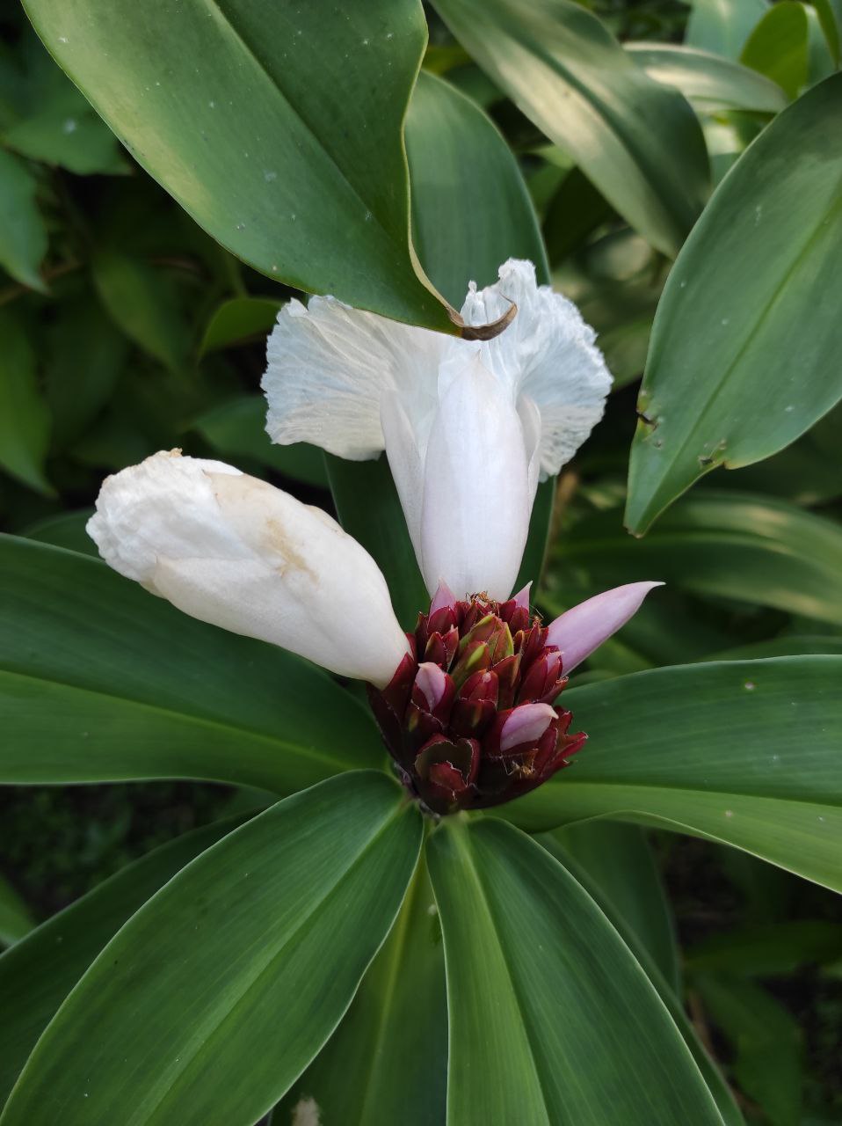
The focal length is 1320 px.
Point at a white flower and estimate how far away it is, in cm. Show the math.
Pixel: (446, 413)
Endpoints: (271, 354), (570, 456)
Span in the image = sqrt((570 - 271)**2 + (456 - 354)**2) = 316 px
Physical span ~ 7.0 cm
Depth = focal length * physical span / span in the image = 1320 * 7.0 / 316 = 29.2 cm
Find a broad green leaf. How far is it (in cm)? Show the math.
Pixel: (452, 259)
Endpoints: (402, 624), (474, 106)
Span in the image = sqrt((474 - 402)**2 + (624 - 106)**2) = 523 px
Physical span ~ 13.4 cm
Depth = focal length * physical span / span in the image = 1320 * 13.4 / 523 = 33.8 cm
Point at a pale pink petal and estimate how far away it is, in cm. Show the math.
Pixel: (596, 620)
Endpoints: (558, 647), (661, 582)
Span in the image = sqrt((661 - 558)**2 + (647 - 582)**2) = 122 px
Physical span ~ 2.6 cm
Depth = focal length * physical span / span in the image = 1320 * 2.6 / 122 = 28.1 cm
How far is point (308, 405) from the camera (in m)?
0.299
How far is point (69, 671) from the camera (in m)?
0.303
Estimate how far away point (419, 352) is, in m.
0.291
